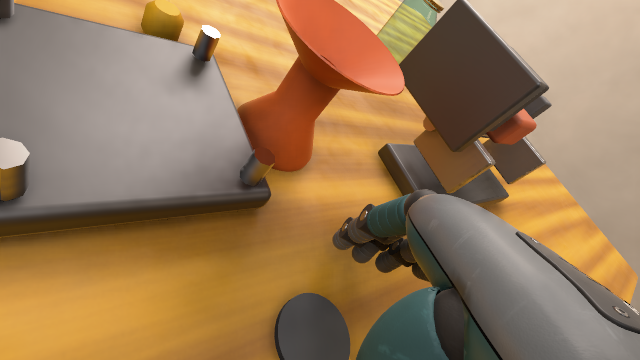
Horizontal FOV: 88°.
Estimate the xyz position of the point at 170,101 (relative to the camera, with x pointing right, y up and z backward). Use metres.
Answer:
(-0.092, 0.049, -0.206)

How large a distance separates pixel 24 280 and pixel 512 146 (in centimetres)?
47.5

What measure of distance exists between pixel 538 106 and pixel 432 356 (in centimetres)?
46.8

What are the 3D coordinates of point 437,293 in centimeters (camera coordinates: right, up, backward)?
(3.5, -3.4, -10.0)

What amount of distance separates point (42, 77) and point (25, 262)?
0.304ft

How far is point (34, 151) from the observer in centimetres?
14.5

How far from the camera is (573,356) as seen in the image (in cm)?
6.2

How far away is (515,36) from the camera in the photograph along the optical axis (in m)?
1.662

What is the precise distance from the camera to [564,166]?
1538 mm

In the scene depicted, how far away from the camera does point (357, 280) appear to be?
0.233 metres

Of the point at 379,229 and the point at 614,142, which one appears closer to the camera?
the point at 379,229

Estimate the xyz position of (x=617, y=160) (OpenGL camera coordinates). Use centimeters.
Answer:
(125.1, 8.2, -140.4)

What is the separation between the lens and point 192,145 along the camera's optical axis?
0.644 feet

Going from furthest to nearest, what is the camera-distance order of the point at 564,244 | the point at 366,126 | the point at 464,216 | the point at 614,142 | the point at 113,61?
the point at 614,142, the point at 564,244, the point at 366,126, the point at 113,61, the point at 464,216

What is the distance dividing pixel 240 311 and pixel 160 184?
0.078m

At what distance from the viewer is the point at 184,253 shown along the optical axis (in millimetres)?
175

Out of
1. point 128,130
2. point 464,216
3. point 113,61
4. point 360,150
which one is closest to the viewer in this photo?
point 464,216

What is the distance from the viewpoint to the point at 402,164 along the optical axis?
1.090 feet

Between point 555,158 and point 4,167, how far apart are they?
1.888 m

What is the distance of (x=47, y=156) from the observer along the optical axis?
0.483 feet

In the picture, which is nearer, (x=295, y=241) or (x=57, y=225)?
(x=57, y=225)

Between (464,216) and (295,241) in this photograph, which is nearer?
(464,216)
